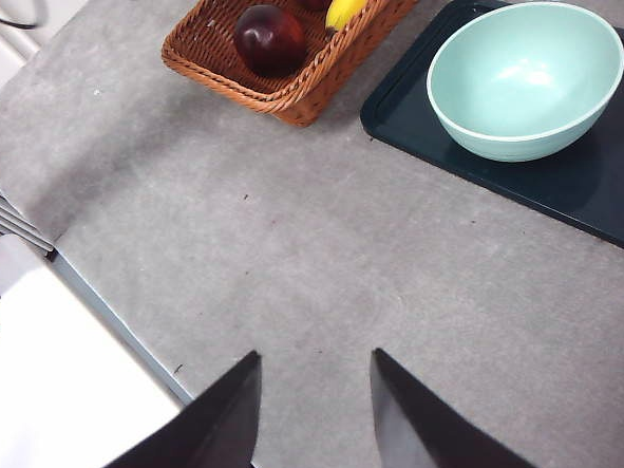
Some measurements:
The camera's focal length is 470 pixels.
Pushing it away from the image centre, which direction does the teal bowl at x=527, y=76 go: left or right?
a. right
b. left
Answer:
a
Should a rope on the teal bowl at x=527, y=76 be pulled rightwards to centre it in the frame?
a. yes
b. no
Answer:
b
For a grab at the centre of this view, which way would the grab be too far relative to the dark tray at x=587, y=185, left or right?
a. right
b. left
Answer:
b
